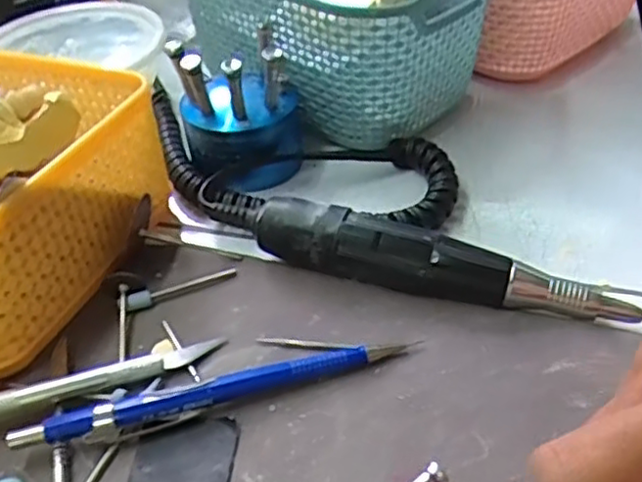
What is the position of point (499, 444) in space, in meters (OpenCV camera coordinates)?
(0.060, 0.068, 0.221)

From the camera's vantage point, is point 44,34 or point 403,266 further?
point 44,34

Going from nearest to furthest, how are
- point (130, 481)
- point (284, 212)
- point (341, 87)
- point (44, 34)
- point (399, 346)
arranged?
point (130, 481)
point (399, 346)
point (284, 212)
point (341, 87)
point (44, 34)

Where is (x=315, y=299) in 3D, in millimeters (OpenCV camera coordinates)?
(-2, 24, 276)

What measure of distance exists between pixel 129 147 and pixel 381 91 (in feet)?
0.41

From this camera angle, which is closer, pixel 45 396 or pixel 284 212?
pixel 45 396

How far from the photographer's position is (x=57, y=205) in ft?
0.84

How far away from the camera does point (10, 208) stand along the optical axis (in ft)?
0.77

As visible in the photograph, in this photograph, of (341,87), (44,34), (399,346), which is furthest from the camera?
(44,34)

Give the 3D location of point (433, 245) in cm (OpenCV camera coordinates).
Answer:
(4.5, 0.2, 26.4)

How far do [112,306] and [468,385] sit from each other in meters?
0.14

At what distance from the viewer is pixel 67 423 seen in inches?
8.75

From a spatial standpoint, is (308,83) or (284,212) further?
(308,83)

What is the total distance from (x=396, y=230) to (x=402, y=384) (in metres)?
0.06

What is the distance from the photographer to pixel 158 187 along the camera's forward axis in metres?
0.32

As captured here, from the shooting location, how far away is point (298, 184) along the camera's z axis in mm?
349

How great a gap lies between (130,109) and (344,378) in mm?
143

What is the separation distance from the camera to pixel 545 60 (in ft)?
1.31

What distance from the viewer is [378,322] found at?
266 mm

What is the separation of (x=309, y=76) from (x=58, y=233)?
0.15m

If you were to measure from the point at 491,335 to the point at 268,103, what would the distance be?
0.509 ft

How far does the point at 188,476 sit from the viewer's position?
218 millimetres

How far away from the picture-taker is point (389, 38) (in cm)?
31.3
